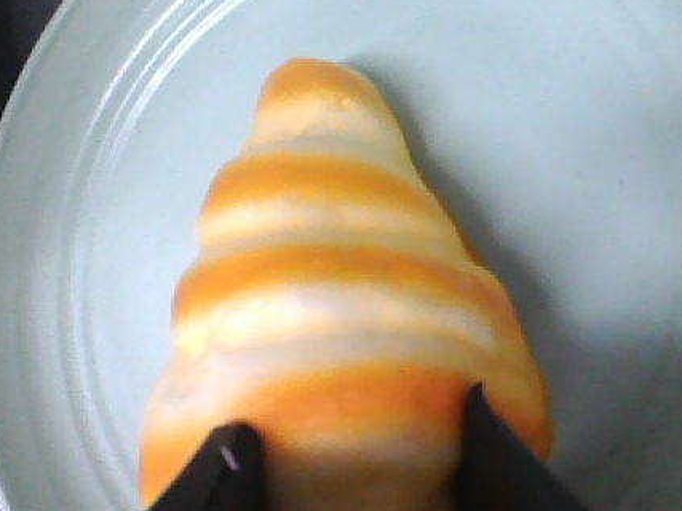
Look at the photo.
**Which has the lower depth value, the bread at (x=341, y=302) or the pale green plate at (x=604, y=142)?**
the bread

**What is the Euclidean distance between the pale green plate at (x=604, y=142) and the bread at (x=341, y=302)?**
7.4cm

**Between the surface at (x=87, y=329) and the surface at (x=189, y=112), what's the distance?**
6.6cm

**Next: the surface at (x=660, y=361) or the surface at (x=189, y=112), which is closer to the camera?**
the surface at (x=660, y=361)

